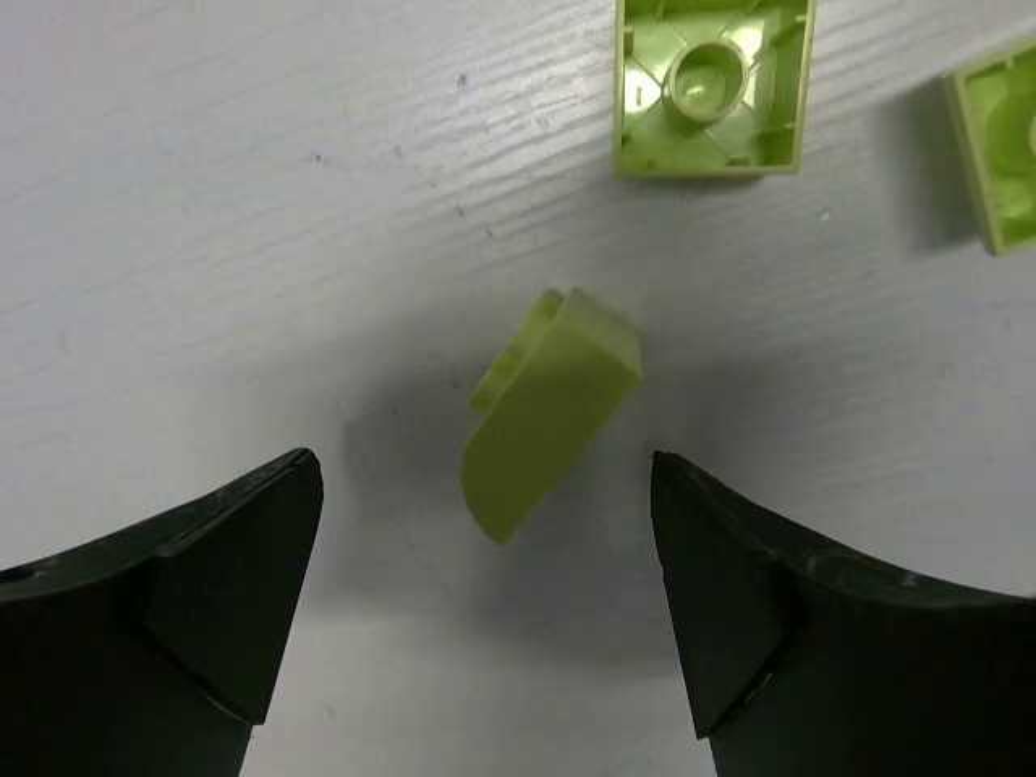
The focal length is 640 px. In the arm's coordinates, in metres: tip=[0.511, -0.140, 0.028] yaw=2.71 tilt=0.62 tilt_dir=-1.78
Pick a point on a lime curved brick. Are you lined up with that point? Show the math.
Lime curved brick: at (547, 418)
Spot straight below the gripper: (483, 466)
Gap right in the picture ≈ 0.017 m
Gap up in the picture ≈ 0.020 m
Picture right, in the arm's axes = (cos(yaw), sin(yaw)) = (cos(2.71), sin(2.71)) = (-0.908, 0.418)
Picture up, in the arm's axes = (-sin(yaw), cos(yaw)) = (-0.418, -0.908)
Move = gap right × picture right + gap up × picture up = 0.017 × (-0.908, 0.418) + 0.020 × (-0.418, -0.908) = (-0.024, -0.011) m
New position = tip + move = (0.511, -0.140) + (-0.024, -0.011) = (0.487, -0.151) m
Distance to move = √((-0.024)² + (-0.011)²) = 0.026 m
Lined up (within 0.02 m)? 0.026 ≥ 0.02, so no
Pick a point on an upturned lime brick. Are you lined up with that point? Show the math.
Upturned lime brick: at (711, 84)
Spot straight below the gripper: (483, 466)
Gap right in the picture ≈ 0.045 m
Gap up in the picture ≈ 0.080 m
Picture right, in the arm's axes = (cos(yaw), sin(yaw)) = (cos(2.71), sin(2.71)) = (-0.908, 0.418)
Picture up, in the arm's axes = (-sin(yaw), cos(yaw)) = (-0.418, -0.908)
Move = gap right × picture right + gap up × picture up = 0.045 × (-0.908, 0.418) + 0.080 × (-0.418, -0.908) = (-0.074, -0.054) m
New position = tip + move = (0.511, -0.140) + (-0.074, -0.054) = (0.437, -0.194) m
Distance to move = √((-0.074)² + (-0.054)²) = 0.092 m
Lined up (within 0.02 m)? 0.092 ≥ 0.02, so no
